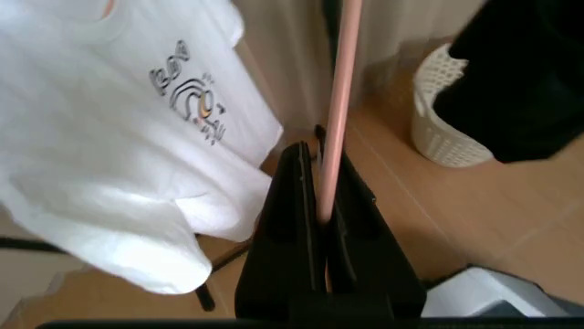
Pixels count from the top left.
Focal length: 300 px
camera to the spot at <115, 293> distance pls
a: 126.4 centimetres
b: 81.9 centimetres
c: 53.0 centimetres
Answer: a: 126.4 centimetres
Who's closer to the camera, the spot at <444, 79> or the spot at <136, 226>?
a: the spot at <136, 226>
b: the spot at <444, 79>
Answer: a: the spot at <136, 226>
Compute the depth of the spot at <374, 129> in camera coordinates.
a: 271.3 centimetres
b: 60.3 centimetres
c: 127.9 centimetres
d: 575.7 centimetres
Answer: c: 127.9 centimetres
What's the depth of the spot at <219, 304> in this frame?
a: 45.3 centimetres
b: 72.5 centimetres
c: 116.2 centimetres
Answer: c: 116.2 centimetres
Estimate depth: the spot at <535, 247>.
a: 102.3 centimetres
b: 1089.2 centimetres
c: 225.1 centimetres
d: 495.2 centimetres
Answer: a: 102.3 centimetres
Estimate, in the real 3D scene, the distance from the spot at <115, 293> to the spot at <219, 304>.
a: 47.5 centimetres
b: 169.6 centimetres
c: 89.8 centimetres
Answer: a: 47.5 centimetres
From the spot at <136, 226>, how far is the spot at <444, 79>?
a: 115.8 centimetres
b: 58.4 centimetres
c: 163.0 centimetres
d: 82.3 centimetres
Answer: a: 115.8 centimetres
